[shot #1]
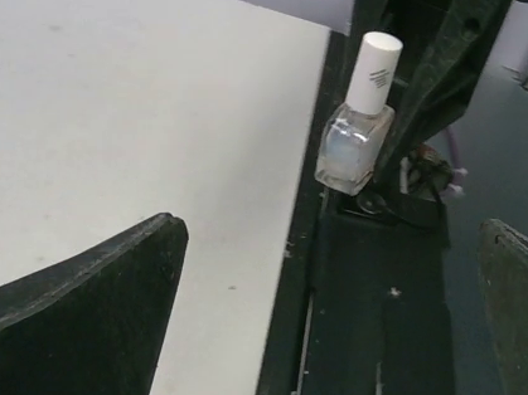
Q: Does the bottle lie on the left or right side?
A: right
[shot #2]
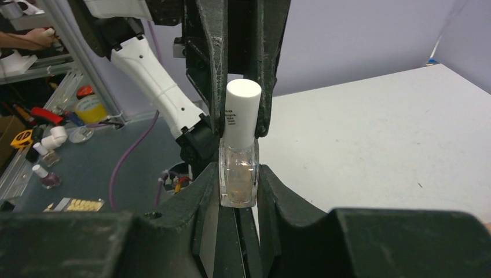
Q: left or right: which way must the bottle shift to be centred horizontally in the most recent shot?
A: right
